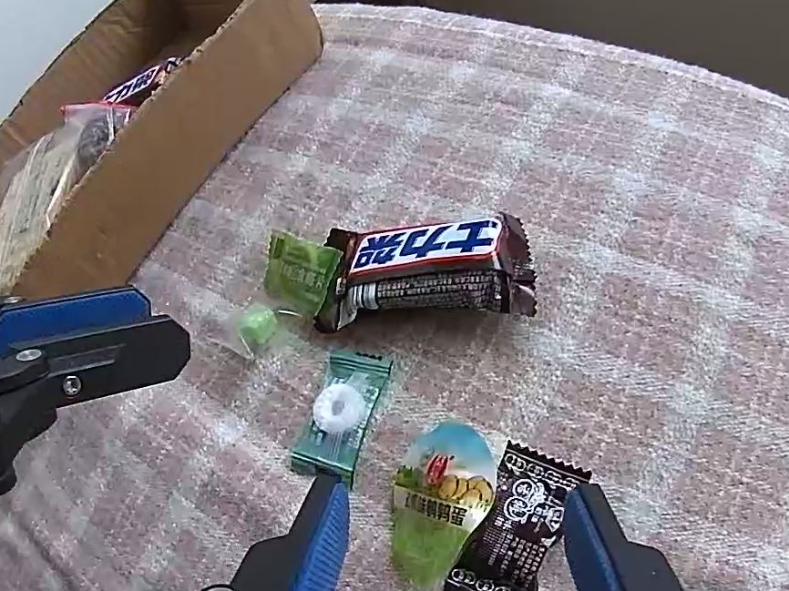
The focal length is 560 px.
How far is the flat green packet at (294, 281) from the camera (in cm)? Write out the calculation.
Real span ≈ 2.9 cm
Edges: (285, 309), (308, 240)
Span in pixels = √((308 − 285)² + (309 − 240)²) = 73 px
Distance from the camera = focal length × real span ÷ span in pixels = 560 × 2.9 ÷ 73 = 22.2 cm
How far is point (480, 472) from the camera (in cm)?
15.8
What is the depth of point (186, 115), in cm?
22.4
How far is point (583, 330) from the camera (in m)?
0.189
